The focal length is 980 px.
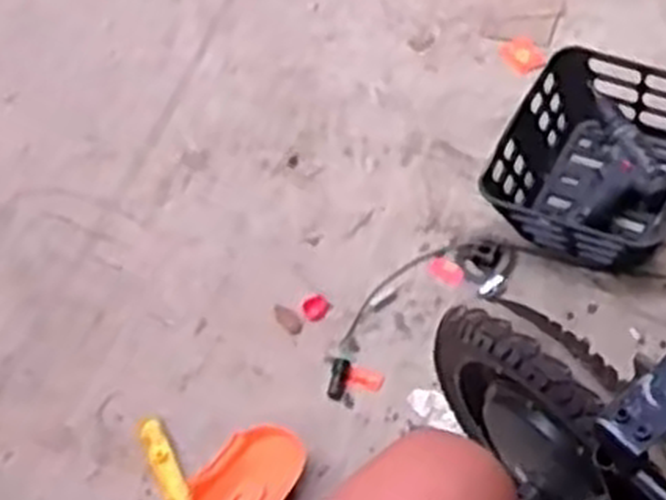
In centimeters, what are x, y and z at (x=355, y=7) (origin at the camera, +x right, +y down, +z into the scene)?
(5.5, -43.8, 188.3)

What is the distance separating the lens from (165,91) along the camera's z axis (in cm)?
178.9

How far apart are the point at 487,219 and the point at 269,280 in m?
0.33

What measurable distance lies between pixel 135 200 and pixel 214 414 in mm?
427

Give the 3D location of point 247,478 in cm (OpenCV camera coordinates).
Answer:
(-9.8, 28.5, 127.8)

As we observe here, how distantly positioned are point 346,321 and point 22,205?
0.56 metres

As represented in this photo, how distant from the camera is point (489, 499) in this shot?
662 mm

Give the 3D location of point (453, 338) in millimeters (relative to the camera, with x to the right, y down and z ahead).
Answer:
(122, 89, 997)

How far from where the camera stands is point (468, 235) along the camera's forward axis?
4.861 feet

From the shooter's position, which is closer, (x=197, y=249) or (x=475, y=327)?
(x=475, y=327)

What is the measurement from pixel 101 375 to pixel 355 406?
1.163ft

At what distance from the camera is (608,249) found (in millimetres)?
1374

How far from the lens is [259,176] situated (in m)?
1.65

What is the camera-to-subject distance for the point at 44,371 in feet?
4.90

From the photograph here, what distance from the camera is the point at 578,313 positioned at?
53.71 inches

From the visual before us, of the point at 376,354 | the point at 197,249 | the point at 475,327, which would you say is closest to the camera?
the point at 475,327

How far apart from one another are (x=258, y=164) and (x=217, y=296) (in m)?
0.26

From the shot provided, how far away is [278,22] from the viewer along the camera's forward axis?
1889mm

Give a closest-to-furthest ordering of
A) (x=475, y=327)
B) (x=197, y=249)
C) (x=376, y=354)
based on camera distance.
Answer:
1. (x=475, y=327)
2. (x=376, y=354)
3. (x=197, y=249)

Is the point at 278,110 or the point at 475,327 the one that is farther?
the point at 278,110

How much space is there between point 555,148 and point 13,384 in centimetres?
83.4

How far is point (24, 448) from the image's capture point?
1407 mm
